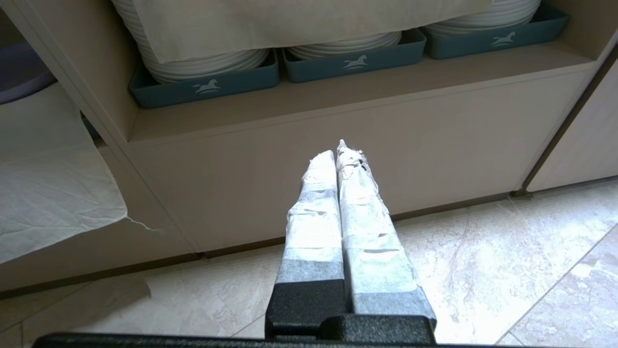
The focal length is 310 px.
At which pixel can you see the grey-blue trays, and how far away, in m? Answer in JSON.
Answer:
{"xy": [355, 65], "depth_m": 0.551}

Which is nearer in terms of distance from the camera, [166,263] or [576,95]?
[576,95]

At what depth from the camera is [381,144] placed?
585mm

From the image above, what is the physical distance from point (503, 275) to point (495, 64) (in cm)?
44.8

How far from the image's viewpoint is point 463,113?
561 mm

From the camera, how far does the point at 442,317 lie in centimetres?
64.5

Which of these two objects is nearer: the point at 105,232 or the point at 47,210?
the point at 47,210

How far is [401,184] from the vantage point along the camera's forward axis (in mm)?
684

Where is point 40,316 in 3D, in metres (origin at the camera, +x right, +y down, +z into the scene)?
(-0.647, 0.336, 0.738)

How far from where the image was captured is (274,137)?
531mm

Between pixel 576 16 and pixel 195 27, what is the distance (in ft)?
2.116

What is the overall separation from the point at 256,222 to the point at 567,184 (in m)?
0.776

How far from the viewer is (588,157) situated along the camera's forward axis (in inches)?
28.05

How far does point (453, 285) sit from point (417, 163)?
11.28 inches

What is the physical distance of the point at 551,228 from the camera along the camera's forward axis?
74.2 cm

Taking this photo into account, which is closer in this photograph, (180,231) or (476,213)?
(180,231)

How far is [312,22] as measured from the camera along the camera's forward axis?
0.485 meters

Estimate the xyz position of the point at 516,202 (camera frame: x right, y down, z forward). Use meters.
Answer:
(0.529, 0.070, 0.800)
